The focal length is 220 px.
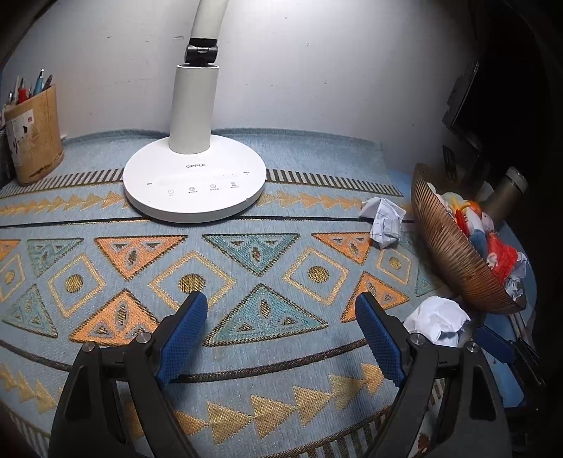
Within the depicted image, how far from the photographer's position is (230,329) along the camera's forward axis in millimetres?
128

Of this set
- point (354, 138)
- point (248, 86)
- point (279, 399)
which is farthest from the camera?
point (354, 138)

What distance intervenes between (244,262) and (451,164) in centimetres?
52.1

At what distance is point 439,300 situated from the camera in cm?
13.8

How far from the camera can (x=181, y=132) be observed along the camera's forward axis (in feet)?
0.65

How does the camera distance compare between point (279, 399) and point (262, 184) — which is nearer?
point (279, 399)

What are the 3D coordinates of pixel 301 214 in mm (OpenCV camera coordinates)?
(23, -21, 222)

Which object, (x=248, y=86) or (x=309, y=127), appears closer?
(x=248, y=86)

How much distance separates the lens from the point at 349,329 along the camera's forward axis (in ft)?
0.49

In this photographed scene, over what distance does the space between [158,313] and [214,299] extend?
1.59 inches

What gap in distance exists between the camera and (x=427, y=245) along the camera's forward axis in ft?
0.68

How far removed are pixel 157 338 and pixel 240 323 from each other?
6.9 cm

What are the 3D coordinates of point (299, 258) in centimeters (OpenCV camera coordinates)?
(1.7, 2.0, 18.3)

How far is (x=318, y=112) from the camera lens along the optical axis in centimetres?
29.7

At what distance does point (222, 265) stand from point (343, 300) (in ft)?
0.33

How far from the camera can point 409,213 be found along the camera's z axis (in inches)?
11.88

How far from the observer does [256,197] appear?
0.21 meters
